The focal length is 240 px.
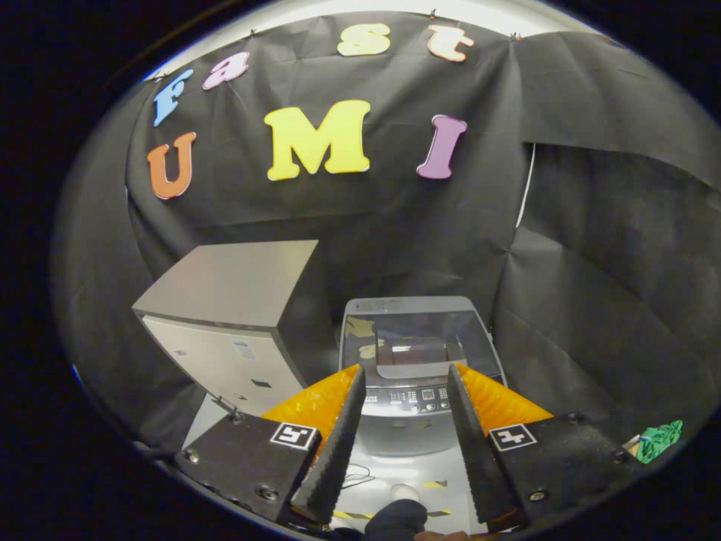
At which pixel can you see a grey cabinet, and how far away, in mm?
(233, 330), 323 mm

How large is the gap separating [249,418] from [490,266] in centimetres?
102.0

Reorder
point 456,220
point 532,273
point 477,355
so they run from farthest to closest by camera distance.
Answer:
point 456,220
point 532,273
point 477,355

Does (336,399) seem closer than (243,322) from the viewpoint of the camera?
Yes

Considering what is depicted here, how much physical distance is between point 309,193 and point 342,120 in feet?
1.033

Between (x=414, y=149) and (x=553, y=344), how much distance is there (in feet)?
3.095

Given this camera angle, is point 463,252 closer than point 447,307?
No

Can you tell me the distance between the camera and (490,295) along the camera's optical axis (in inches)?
37.07

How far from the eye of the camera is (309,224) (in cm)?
89.0

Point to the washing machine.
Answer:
(417, 361)

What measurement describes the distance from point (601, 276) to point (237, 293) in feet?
2.994

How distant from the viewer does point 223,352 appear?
356 mm

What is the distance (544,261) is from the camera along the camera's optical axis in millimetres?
665

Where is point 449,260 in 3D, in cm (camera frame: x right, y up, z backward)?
(38.6, 5.2, -100.8)

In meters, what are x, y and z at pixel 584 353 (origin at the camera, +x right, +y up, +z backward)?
(0.709, -0.322, -0.483)

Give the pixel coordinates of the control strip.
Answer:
[417, 397]

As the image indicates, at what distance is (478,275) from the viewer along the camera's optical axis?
96.0 centimetres

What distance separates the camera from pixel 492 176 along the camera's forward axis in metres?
0.732

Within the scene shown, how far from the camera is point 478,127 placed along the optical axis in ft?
2.088

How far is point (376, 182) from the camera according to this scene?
800mm
